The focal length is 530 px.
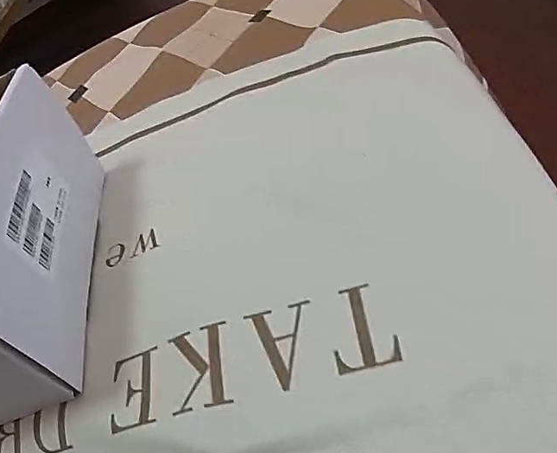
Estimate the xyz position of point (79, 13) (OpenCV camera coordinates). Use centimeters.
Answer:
(-79.5, -87.2, 189.5)

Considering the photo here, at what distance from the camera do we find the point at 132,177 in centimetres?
23.8

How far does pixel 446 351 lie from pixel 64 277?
0.448 ft

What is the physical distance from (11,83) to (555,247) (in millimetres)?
208

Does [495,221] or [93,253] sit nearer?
[495,221]

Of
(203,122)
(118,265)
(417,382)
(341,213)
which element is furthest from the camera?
(203,122)

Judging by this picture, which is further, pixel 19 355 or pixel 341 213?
pixel 341 213

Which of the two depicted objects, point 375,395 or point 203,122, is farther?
point 203,122

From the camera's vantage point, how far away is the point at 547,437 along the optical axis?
113 millimetres

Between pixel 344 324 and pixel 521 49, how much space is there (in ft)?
3.106

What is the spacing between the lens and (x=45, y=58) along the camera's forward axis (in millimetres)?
1719

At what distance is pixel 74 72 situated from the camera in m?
0.348

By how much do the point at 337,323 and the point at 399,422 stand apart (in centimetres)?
3.6

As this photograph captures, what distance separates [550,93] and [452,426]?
0.854m

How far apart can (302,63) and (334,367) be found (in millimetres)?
157

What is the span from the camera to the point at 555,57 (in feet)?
2.852

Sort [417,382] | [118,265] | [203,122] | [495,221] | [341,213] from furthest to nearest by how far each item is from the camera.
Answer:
[203,122] > [118,265] > [341,213] > [495,221] > [417,382]

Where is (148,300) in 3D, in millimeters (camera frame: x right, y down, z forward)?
(-47, 25, 188)

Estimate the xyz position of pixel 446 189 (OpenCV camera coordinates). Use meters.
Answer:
(0.055, -0.014, 0.173)

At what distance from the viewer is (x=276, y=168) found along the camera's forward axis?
20.6 cm

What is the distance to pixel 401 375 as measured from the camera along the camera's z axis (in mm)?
138

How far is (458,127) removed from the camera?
191 mm

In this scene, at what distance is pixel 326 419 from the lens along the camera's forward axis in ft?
0.451
